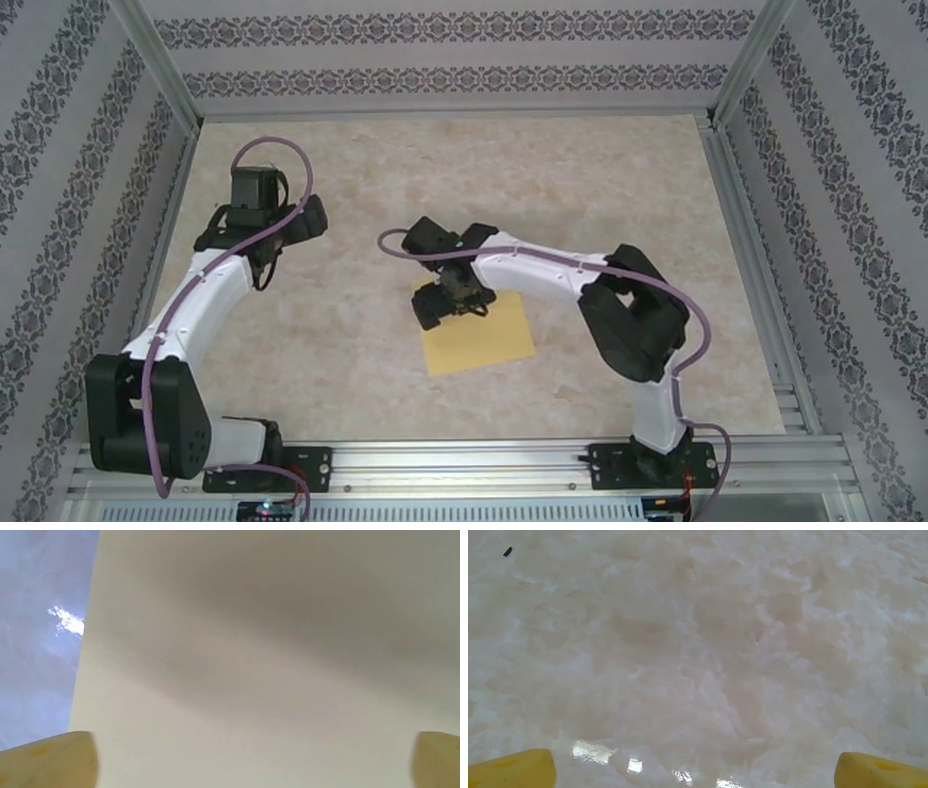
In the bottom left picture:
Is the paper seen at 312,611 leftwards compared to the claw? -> Nope
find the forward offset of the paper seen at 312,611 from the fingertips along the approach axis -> It's 1.4 in.
